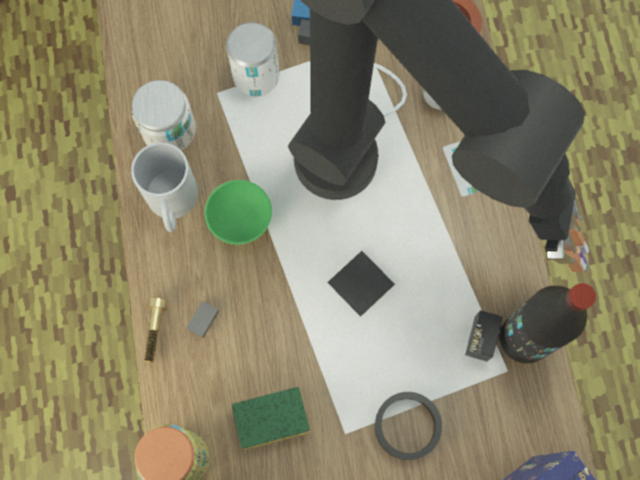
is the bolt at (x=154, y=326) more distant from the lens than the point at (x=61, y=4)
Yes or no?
no
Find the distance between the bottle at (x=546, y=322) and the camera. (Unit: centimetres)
110 centimeters
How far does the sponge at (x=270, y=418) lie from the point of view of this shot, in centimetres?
123 centimeters
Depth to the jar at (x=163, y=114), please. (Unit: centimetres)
130 centimeters
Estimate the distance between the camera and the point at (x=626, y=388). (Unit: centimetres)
213 centimeters
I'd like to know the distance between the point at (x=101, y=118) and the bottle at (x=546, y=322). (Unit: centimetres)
155 centimeters
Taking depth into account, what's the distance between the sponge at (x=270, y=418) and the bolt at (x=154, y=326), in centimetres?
22 centimeters
